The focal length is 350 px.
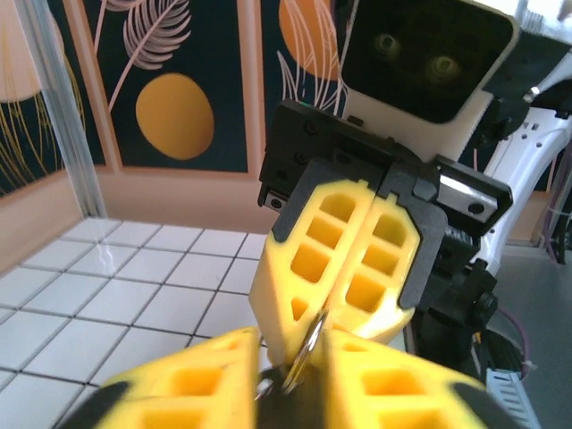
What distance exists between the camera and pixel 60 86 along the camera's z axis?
2.443 ft

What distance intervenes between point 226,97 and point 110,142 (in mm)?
307

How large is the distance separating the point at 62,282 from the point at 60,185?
0.292 m

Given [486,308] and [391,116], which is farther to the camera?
[486,308]

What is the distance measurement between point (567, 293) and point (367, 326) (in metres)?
0.655

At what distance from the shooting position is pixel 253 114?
0.716 meters

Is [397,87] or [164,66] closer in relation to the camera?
[397,87]

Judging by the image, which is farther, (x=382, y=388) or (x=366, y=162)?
(x=366, y=162)

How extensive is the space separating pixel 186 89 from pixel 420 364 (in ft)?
2.439

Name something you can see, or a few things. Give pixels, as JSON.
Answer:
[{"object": "ring", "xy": [310, 342]}]

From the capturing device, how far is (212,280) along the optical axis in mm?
621

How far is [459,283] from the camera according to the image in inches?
15.60

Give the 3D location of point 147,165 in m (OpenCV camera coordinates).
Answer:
(-0.315, -0.117, 0.814)

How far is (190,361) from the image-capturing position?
0.237ft

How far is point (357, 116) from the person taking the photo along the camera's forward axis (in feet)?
0.489

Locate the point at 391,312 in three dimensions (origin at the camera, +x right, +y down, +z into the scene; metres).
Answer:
(0.032, 0.029, 0.106)

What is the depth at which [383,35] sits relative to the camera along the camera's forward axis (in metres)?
0.107

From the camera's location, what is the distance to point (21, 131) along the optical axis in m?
0.698
